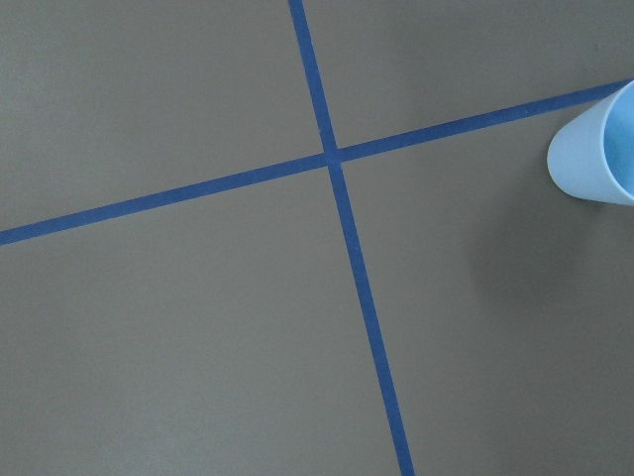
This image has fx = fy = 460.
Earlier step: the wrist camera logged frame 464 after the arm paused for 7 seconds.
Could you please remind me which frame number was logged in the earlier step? The frame logged in the earlier step was number 464.
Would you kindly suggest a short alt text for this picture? Light blue cup on a marked grey surface
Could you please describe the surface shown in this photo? Grey surface with crossing blue lines
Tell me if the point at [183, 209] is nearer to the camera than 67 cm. Yes.
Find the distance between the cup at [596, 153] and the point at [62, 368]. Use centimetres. 38.2 cm.
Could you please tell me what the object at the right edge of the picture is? It is a light blue cup, partly cut off by the edge of the picture.
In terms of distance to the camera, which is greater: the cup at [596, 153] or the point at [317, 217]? The point at [317, 217].
